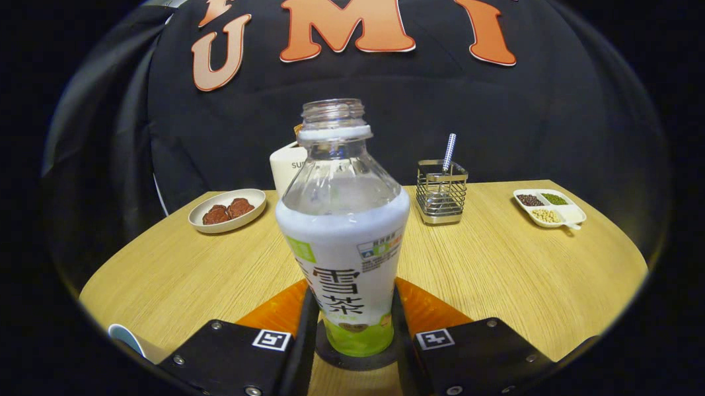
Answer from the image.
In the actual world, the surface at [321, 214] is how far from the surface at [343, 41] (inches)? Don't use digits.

twenty-one inches

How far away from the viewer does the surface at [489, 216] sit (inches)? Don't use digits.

thirteen inches

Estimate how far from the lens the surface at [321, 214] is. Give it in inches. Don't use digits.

three inches

